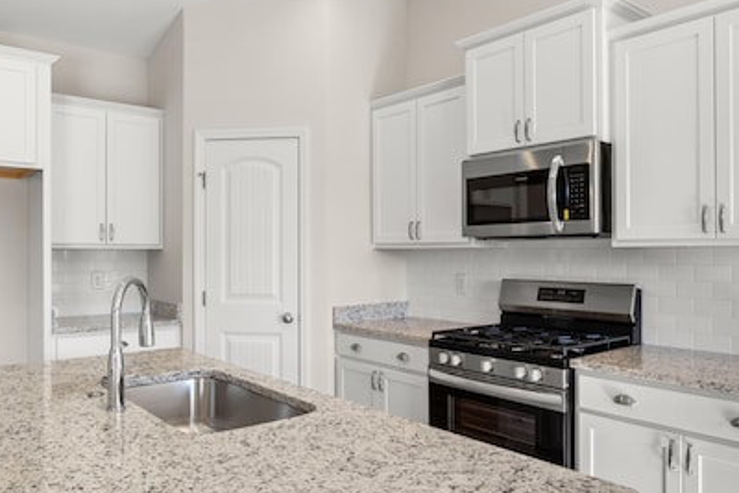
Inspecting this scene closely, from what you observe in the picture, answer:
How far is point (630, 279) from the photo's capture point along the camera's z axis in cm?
308

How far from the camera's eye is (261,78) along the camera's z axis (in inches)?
152

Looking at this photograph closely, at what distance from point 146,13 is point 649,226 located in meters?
3.11

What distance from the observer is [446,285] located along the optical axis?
396cm

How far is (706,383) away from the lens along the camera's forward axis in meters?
2.20

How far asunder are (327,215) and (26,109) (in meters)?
1.74

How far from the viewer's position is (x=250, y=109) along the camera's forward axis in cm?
386

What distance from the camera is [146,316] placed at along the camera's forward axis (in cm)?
164

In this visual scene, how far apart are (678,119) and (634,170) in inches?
10.0

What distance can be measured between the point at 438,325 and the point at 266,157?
1.42m

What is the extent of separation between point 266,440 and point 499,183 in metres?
2.04

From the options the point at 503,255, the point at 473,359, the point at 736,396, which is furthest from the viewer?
the point at 503,255

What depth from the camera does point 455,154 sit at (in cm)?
350

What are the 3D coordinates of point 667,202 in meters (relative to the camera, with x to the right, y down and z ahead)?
(1.16, -0.17, 2.60)

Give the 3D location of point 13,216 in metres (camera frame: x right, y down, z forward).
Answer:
(-2.21, -0.18, 3.89)

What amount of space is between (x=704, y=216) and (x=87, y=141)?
3.33 metres

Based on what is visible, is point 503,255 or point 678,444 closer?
point 678,444

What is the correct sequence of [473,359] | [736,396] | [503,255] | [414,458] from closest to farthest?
1. [414,458]
2. [736,396]
3. [473,359]
4. [503,255]

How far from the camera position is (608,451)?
8.09 ft

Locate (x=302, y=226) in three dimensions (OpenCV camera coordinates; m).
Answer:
(-0.40, -0.12, 3.80)

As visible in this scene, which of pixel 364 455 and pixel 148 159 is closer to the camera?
pixel 364 455

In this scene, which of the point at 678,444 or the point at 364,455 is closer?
the point at 364,455

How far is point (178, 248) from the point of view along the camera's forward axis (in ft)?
12.9
